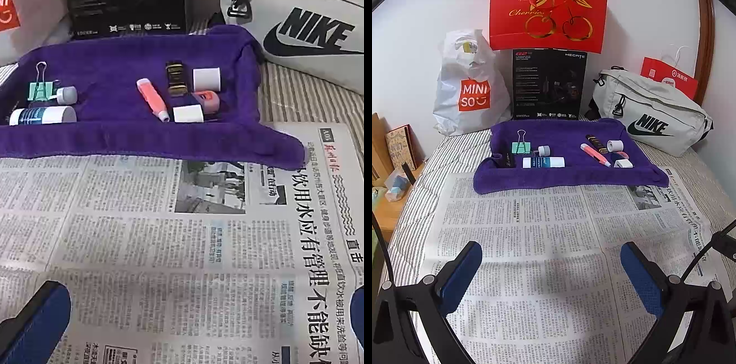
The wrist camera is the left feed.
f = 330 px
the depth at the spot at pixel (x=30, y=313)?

8.5 centimeters from the camera.

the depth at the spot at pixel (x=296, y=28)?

37.2 centimeters from the camera.

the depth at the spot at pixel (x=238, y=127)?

29.2 centimeters from the camera.

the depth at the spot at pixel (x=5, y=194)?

31.8 centimeters from the camera.

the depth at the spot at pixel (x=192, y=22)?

57.0 centimeters from the camera.

